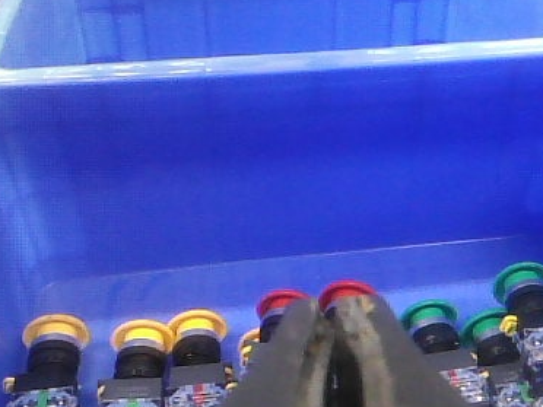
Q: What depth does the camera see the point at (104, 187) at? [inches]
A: The depth is 18.9 in.
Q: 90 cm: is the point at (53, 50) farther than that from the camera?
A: No
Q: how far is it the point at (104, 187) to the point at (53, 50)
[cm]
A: Around 18.5 cm, point to point.
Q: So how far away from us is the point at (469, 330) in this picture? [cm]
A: Maybe 44.5 cm.
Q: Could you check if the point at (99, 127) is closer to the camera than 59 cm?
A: Yes
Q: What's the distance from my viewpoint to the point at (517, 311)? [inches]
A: Around 16.6 in.
